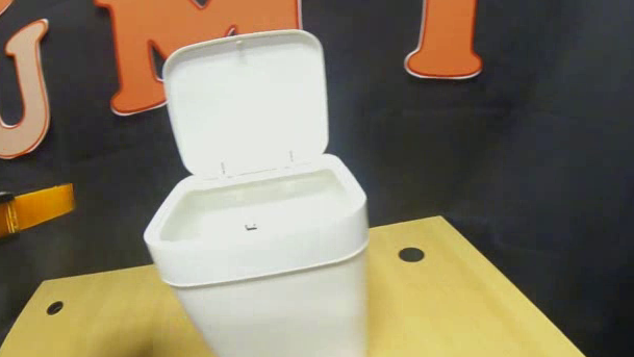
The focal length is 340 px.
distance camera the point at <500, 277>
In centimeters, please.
roughly 53.0 cm

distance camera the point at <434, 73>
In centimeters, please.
roughly 55.7 cm

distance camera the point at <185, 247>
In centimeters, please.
roughly 24.6 cm

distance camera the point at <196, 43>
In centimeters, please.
roughly 46.4 cm

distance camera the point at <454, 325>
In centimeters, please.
roughly 43.6 cm

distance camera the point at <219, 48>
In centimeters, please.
roughly 35.9 cm

